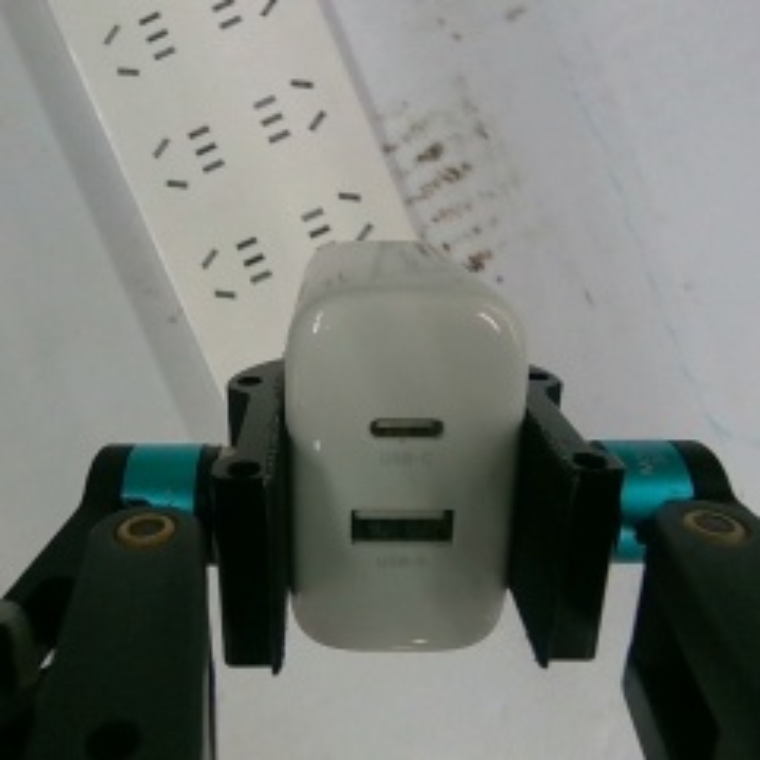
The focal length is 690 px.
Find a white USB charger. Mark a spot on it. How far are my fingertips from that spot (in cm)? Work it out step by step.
Where the fingertips would meet: at (370, 419), depth ≈ 11.2 cm
White USB charger: at (403, 476), depth ≈ 9.3 cm
Ahead = object depth - fingertip depth = 9.3 - 11.2 = -1.9 cm
Right of the fingertips ≈ 0.3 cm
Down from the fingertips ≈ 0.7 cm
Total distance = √(ahead² + right² + down²) = √((-1.9)² + 0.3² + 0.7²) = 2.0 cm
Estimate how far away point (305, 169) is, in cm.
23.8
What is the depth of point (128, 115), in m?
0.238
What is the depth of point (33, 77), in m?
0.265
